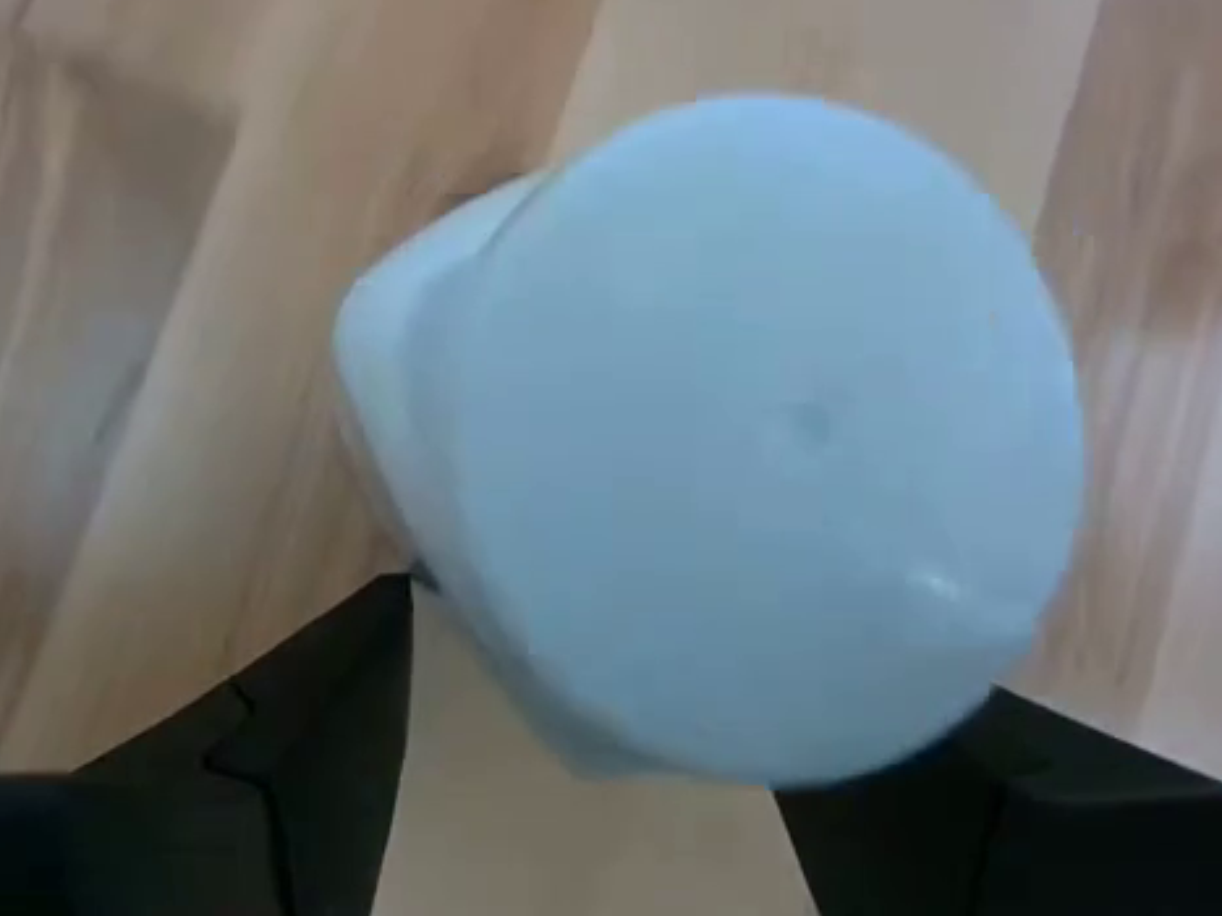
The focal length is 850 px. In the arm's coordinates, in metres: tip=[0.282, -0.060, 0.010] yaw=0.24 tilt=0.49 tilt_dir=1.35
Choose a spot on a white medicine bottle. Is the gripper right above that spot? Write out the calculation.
White medicine bottle: pixel (723, 430)
Spot straight below the gripper: (531, 602)
Error right in the image ~ -0.008 m, ignoring height (the point only appears right of the landing spot because of the viewpoint)
Error up in the image ~ 0.016 m
Image right, in the arm's axes = (cos(yaw), sin(yaw)) = (cos(0.24), sin(0.24)) = (0.971, 0.238)
Image up, in the arm's axes = (-sin(yaw), cos(yaw)) = (-0.238, 0.971)
Move = error right * image right + error up * image up = -0.008 * (0.971, 0.238) + 0.016 * (-0.238, 0.971) = (-0.012, 0.014) m
Goal = tip + move = (0.282, -0.060) + (-0.012, 0.014) = (0.270, -0.046) m
Distance to move = sqrt((-0.012)**2 + 0.014**2) = 0.018 m
Lined up (within 0.02 m)? 0.018 < 0.02, so yes
